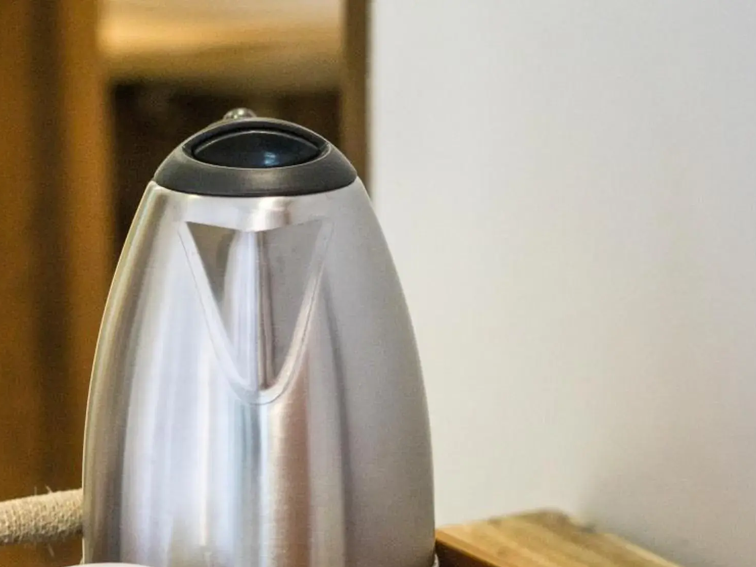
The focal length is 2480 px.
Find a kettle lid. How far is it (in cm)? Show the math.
Location: (254, 159)
Edge pixels: (162, 161), (347, 161)
Size in the image = 347 − 162 = 185 px
Physical size ≈ 8.1 cm
Distance from the camera = focal length × physical size / size in the image = 2480 × 8.1 / 185 = 108.6 cm
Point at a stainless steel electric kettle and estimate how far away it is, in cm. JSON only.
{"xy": [271, 409], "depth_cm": 106.3}
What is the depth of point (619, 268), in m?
1.445
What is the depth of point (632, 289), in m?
1.437
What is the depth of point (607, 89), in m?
1.433
